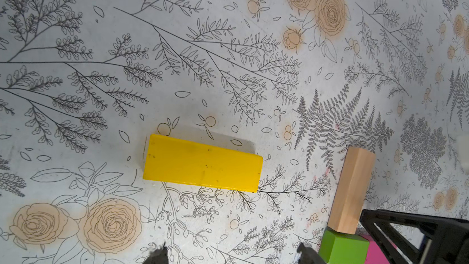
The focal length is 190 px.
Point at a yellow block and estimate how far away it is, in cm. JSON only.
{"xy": [182, 162], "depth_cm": 13.5}
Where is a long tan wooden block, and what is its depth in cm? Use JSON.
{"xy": [355, 178], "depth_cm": 20.4}
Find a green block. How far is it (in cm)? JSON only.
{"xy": [343, 248], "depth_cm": 20.7}
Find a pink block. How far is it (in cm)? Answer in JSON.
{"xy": [375, 258], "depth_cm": 23.3}
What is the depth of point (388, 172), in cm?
24.6
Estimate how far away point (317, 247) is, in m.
0.21
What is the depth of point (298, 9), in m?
0.17
